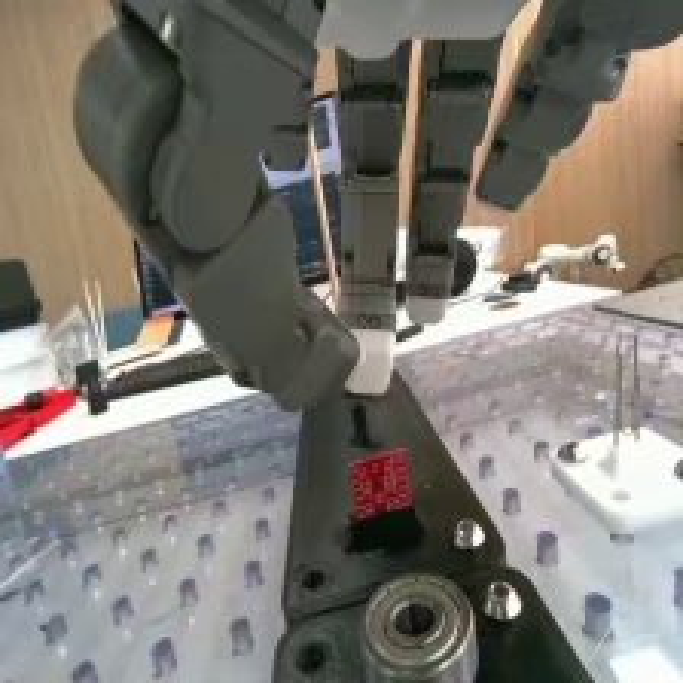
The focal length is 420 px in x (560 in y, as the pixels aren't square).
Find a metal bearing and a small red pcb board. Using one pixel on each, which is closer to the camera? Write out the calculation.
Metal bearing: at (419, 626), depth ≈ 8.9 cm
Small red pcb board: at (379, 486), depth ≈ 14.2 cm
Compare the depths: 8.9 < 14.2
Closer: metal bearing
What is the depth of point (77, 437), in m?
0.647
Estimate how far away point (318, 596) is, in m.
0.124
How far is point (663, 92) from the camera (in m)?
2.486
